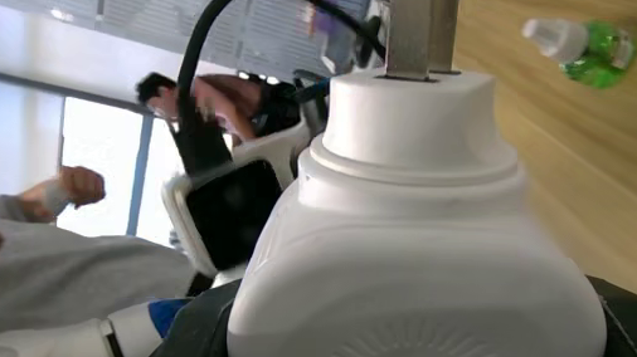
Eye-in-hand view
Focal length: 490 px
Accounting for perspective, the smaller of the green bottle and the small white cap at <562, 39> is the small white cap.
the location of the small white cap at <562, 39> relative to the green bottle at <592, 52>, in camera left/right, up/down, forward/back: 2.5 cm left, 0.6 cm up and 0.7 cm back
